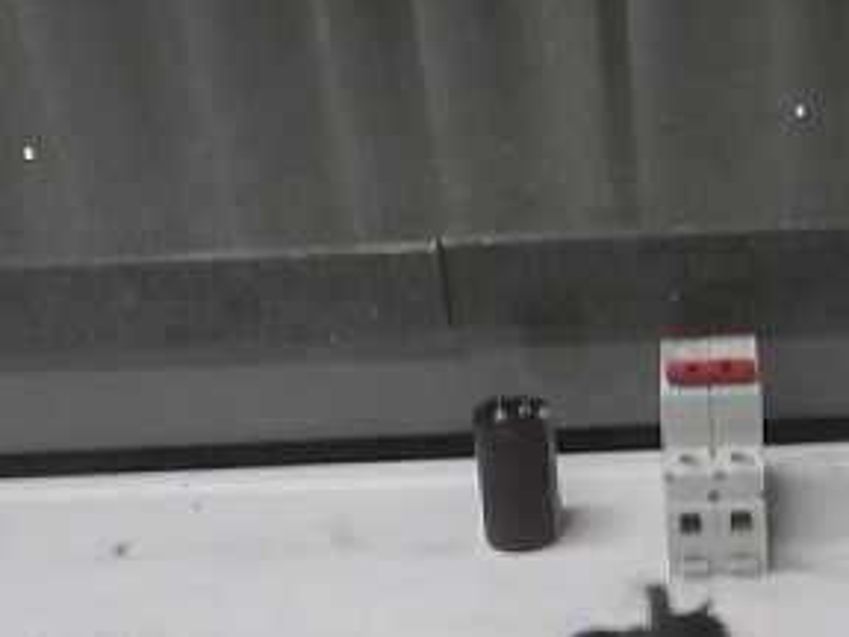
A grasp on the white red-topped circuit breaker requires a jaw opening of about 1.3 in.
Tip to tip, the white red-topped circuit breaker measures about 3.3 in.
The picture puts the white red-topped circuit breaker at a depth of 19.9 in.
